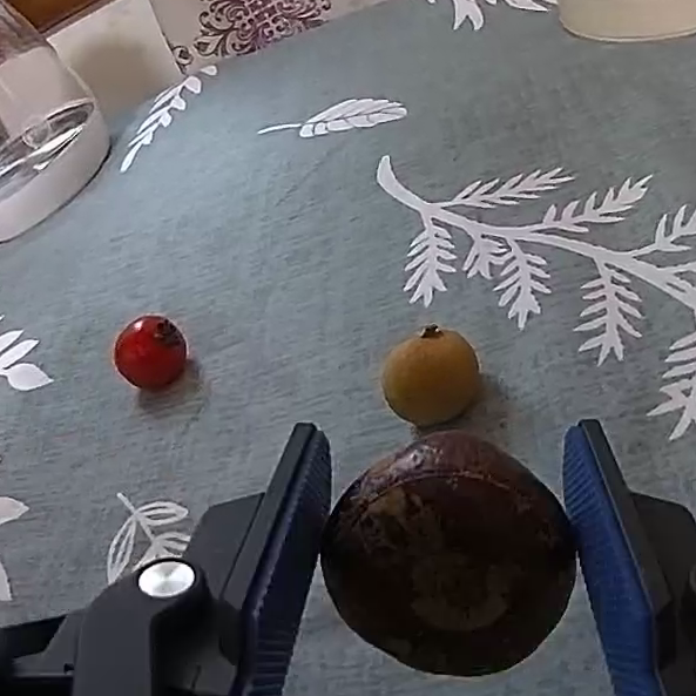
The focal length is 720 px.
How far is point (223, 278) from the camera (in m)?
0.317
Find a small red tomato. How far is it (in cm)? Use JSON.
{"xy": [149, 353], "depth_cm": 26.2}
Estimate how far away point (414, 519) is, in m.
0.100
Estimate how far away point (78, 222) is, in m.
0.436
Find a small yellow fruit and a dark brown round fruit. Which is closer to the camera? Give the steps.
Small yellow fruit: pixel (430, 374), depth ≈ 20.2 cm
Dark brown round fruit: pixel (450, 555), depth ≈ 10.0 cm
Compare the depths: 10.0 < 20.2
Answer: dark brown round fruit
